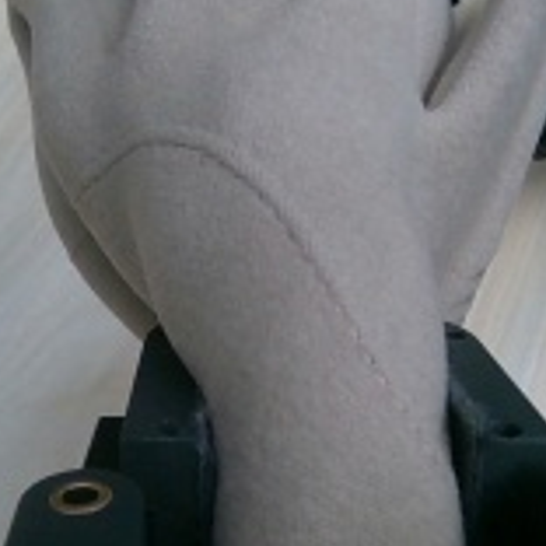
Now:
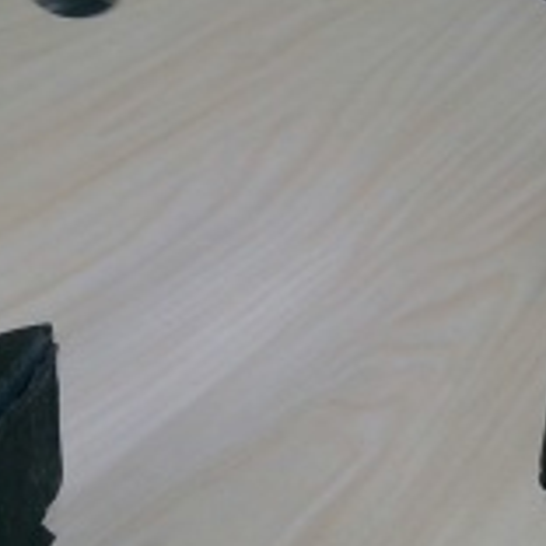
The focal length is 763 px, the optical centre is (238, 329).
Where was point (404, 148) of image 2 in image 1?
hidden
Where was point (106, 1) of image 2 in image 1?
out of view
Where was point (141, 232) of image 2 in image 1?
out of view
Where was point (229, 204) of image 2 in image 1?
out of view
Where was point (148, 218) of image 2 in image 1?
out of view
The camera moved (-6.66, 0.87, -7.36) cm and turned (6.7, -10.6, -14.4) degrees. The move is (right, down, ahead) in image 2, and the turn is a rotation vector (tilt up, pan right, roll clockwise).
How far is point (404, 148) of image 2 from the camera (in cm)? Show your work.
In image 1: hidden, so can't triangulate
Depth ≈ 39.8 cm
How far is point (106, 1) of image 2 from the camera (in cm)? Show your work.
In image 1: out of view, so can't triangulate
Depth ≈ 43.9 cm
